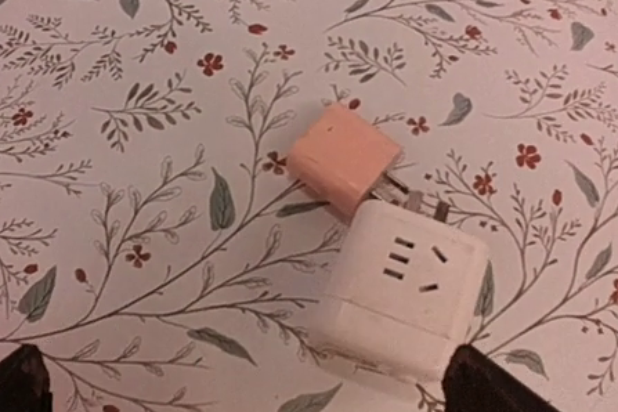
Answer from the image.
The way the white socket cube located at (404, 289) must go, vertically in the frame, to land at the pink adapter is up.
For horizontal centring in the image, the white socket cube located at (404, 289) has to move to the left.
